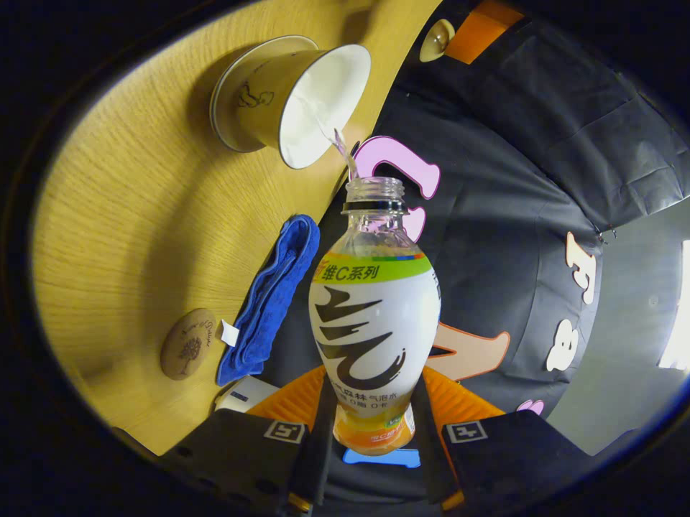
distance camera to the spot at (474, 388) - 521 millimeters
the spot at (279, 372) observed depth - 499 millimeters
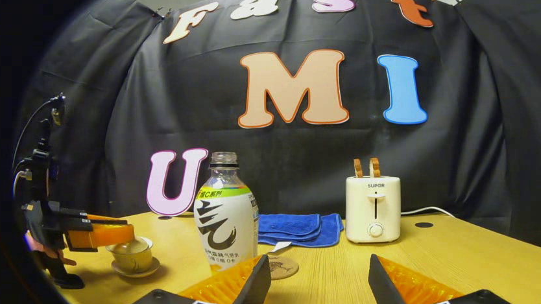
distance camera to the spot at (392, 127) - 799 millimeters
the spot at (182, 154) observed depth - 968 millimeters
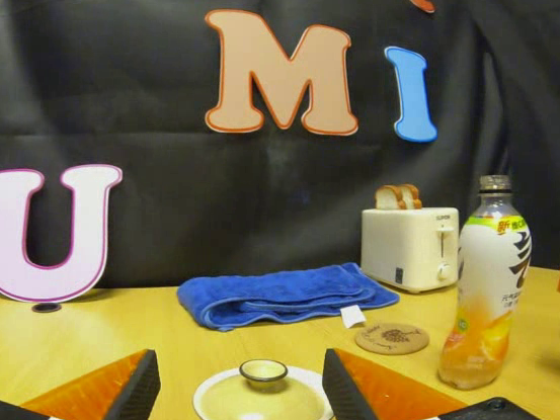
distance camera to the wooden table near (20, 348) - 261 millimeters
the spot at (271, 399) observed depth - 148 millimeters
